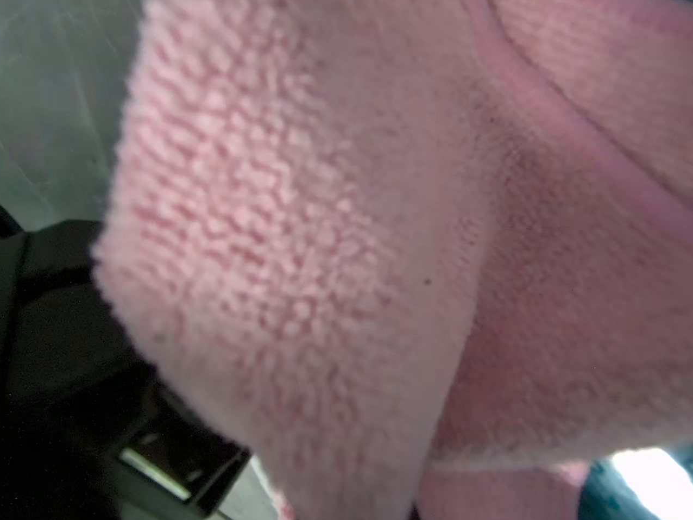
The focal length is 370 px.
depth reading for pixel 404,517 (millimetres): 71
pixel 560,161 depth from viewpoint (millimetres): 83
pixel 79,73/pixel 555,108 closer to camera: pixel 555,108
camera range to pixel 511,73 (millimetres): 77
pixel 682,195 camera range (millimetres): 81
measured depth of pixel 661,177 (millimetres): 81
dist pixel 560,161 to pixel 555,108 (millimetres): 11
